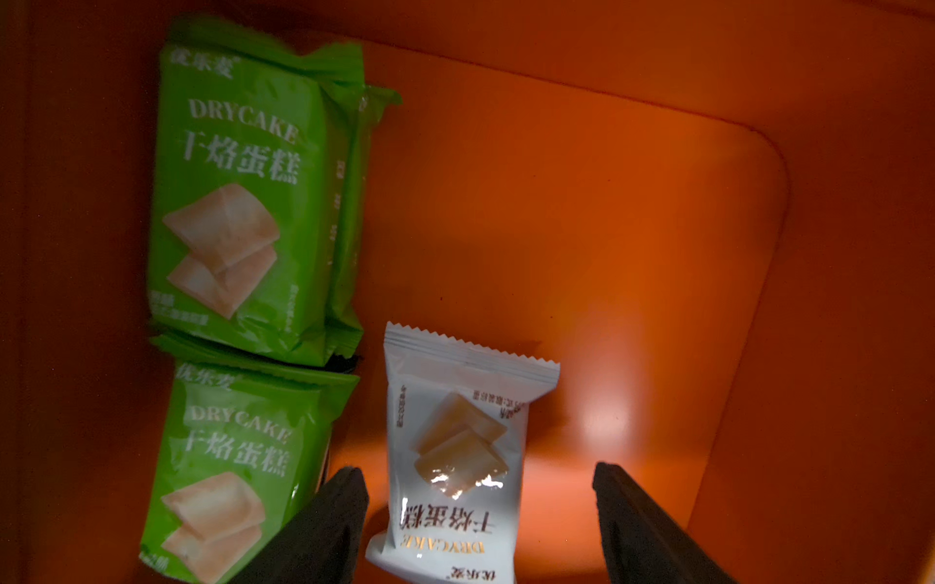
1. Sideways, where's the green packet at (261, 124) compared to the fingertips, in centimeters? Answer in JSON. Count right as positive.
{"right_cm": -5.2}
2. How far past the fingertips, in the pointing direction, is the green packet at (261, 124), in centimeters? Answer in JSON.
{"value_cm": 2.7}
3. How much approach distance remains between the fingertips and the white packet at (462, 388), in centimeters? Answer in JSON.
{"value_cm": 1.7}
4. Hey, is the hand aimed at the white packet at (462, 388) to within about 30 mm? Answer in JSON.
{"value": true}
